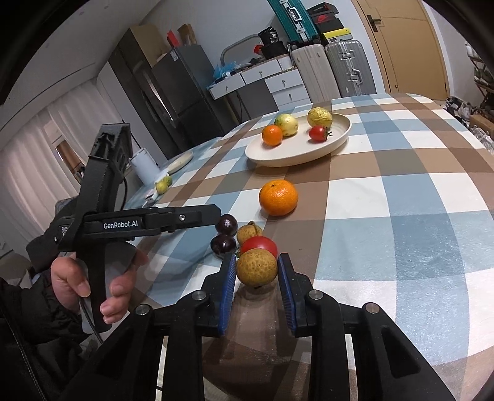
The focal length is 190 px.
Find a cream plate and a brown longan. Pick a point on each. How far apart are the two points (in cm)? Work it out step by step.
Cream plate: pixel (296, 156), depth ≈ 24.1 cm
Brown longan: pixel (249, 232), depth ≈ 17.8 cm
Gap in the image plane ≈ 11.2 cm
Depth gap = 24.1 − 17.8 = 6.3 cm
Total distance = √(gap in the image plane² + depth gap²) = √(11.2² + 6.3²) = 12.9 cm
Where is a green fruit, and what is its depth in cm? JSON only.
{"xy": [163, 185], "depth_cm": 75.4}
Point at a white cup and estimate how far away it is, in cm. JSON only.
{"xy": [145, 168], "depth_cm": 103.6}
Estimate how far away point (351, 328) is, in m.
0.062
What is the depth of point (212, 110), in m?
1.920
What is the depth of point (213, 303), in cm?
7.5
